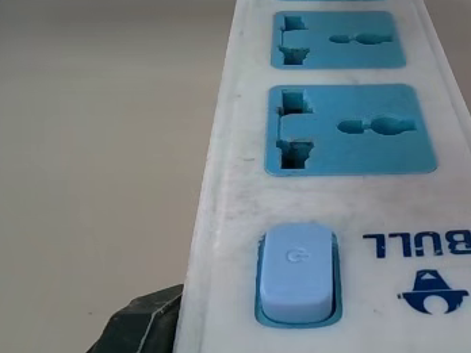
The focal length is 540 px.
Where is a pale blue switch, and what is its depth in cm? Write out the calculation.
Position in the image: (295, 273)
Edge pixels: (257, 275), (337, 275)
Span in the image = 337 − 257 = 80 px
Physical span ≈ 1.1 cm
Depth = focal length × physical span / span in the image = 540 × 1.1 / 80 = 7.4 cm
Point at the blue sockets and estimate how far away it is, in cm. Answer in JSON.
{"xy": [353, 130], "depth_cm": 10.9}
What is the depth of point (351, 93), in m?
0.113
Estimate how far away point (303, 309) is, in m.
0.072
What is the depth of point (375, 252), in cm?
8.1
